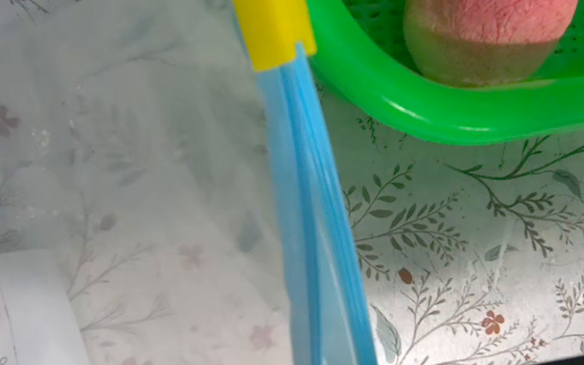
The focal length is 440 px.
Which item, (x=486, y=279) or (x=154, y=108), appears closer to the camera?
(x=154, y=108)

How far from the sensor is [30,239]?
0.196 meters

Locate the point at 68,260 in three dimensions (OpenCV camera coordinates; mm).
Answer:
(-97, 33, 198)

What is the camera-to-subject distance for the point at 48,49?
207 mm

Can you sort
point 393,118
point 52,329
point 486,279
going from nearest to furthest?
point 393,118 < point 52,329 < point 486,279

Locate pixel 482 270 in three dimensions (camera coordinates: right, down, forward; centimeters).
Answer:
(11.1, 4.8, 24.3)

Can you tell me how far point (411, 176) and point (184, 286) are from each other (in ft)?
0.426

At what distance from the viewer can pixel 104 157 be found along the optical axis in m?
0.206

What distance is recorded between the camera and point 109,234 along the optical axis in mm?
203

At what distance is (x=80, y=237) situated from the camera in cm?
20.0

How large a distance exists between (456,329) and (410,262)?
1.82 inches

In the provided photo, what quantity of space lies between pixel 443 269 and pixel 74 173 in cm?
19.0

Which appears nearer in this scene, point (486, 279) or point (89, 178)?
point (89, 178)

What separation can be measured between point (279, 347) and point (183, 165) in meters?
0.095

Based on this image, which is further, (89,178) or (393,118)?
(89,178)

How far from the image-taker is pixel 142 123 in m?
0.212

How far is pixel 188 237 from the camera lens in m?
0.210

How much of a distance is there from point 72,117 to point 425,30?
0.158 metres

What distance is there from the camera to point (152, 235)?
20.7 cm

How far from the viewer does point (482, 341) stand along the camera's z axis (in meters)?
0.238

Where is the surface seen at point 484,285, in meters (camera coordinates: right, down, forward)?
(0.112, 0.056, 0.242)

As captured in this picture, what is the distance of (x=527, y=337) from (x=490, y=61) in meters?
0.156

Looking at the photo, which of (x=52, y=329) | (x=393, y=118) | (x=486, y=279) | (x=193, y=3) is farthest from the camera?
(x=486, y=279)
